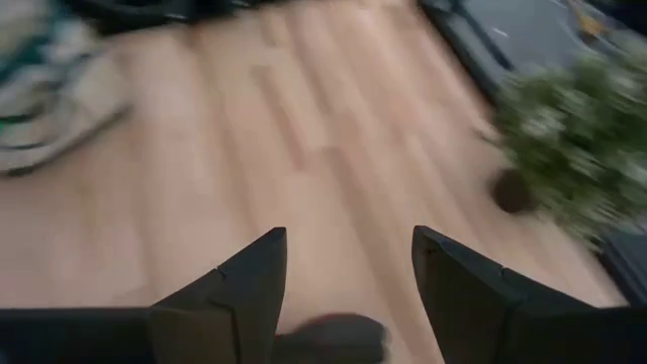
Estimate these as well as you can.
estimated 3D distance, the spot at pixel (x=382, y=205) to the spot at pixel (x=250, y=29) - 37 centimeters
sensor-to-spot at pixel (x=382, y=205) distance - 43 centimeters
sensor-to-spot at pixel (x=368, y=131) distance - 47 centimeters
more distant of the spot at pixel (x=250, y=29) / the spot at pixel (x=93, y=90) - the spot at pixel (x=250, y=29)
